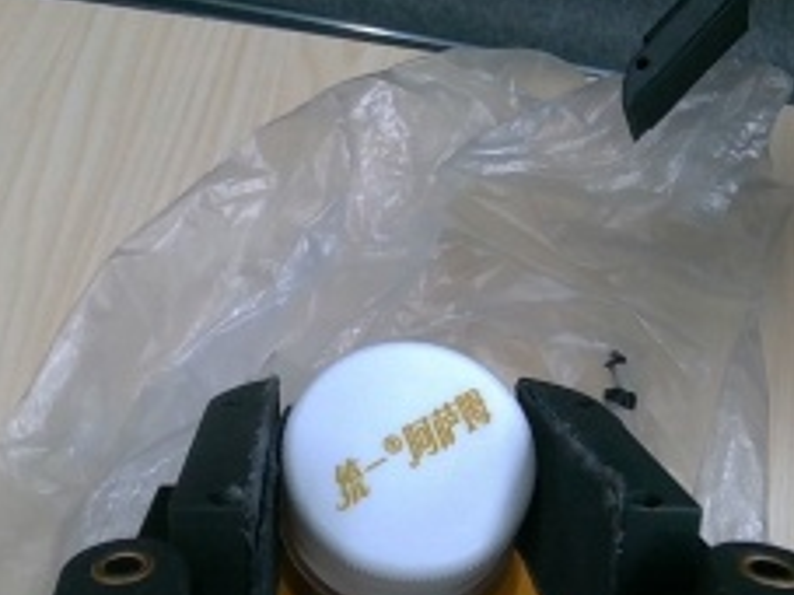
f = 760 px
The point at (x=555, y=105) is 6.8cm above the table.
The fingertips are 14.3cm off the table.
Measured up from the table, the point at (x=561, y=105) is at 7.0cm.
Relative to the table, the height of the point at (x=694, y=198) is 5.4cm.
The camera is 24.9cm above the table.
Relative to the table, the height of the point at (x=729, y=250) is 4.1cm.
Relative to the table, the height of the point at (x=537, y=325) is 2.3cm.
